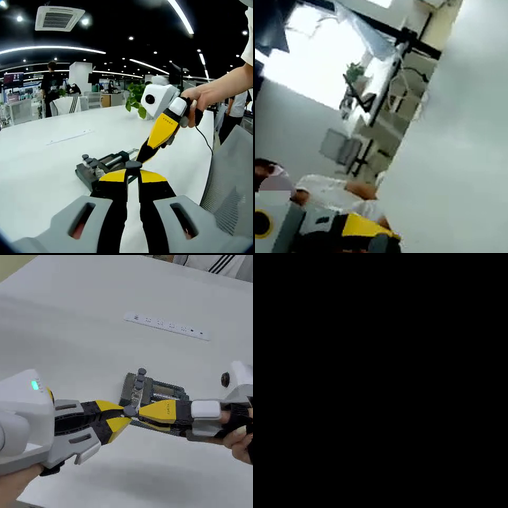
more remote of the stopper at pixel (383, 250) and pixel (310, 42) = pixel (310, 42)
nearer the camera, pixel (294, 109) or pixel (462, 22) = pixel (462, 22)
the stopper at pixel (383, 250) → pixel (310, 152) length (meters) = 3.80
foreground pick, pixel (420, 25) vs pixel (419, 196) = pixel (419, 196)
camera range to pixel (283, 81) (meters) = 3.55
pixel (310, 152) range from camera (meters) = 3.74
